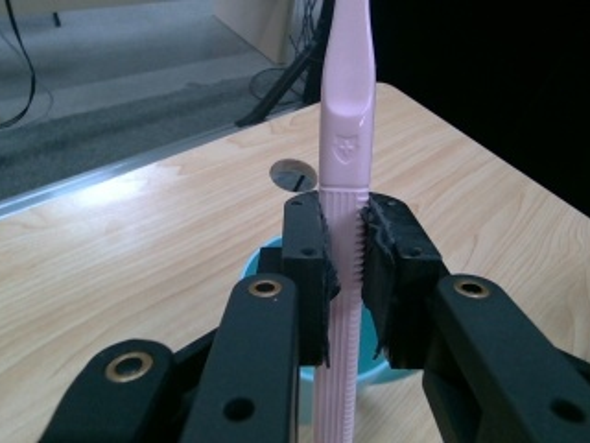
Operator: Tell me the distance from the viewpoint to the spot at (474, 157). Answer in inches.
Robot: 20.3
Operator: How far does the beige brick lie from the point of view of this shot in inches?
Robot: no beige brick visible
